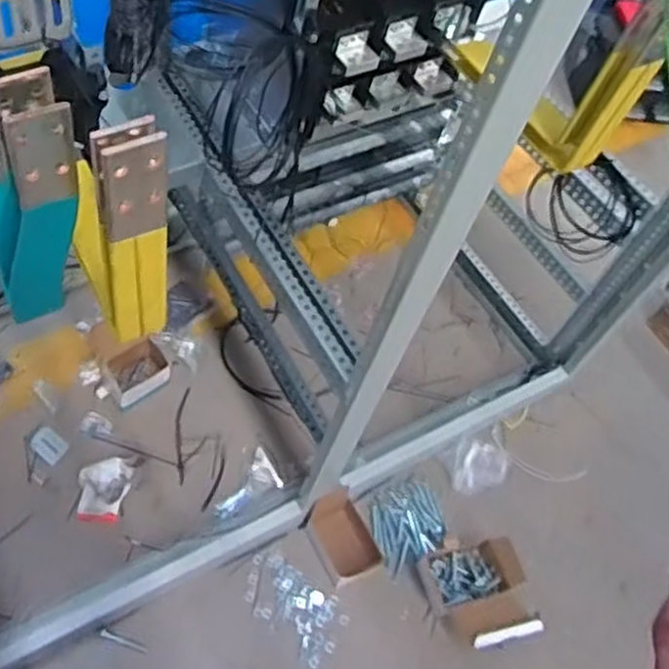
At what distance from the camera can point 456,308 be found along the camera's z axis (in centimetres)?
208.9

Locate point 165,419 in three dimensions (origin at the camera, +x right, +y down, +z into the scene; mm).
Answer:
(-379, 184, 1703)

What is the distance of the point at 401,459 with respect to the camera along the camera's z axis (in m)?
1.762

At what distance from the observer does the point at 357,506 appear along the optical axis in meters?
1.702

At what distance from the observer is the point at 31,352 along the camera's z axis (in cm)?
167.8

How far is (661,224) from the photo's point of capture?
1.517 meters

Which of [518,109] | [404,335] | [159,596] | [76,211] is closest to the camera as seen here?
[518,109]

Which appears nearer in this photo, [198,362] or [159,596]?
[159,596]

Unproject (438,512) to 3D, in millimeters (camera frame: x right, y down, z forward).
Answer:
(209, 366, 1736)

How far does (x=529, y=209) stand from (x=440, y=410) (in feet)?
1.647

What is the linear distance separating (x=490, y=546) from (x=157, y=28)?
1229 millimetres

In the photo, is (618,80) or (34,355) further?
(34,355)

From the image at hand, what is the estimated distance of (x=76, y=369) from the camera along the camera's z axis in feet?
5.530

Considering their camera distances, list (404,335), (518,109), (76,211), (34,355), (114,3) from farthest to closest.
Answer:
(34,355)
(114,3)
(404,335)
(76,211)
(518,109)

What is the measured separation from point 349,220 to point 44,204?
4.492ft

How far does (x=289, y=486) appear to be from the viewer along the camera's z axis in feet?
5.480

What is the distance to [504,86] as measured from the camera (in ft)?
2.070

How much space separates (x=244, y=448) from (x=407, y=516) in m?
0.372

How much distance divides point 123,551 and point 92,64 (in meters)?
1.012

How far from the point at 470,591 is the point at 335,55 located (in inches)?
43.21

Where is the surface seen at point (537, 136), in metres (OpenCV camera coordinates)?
(0.299, -0.299, 1.156)

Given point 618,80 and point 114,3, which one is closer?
point 618,80

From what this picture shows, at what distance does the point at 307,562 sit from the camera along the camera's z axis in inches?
64.00
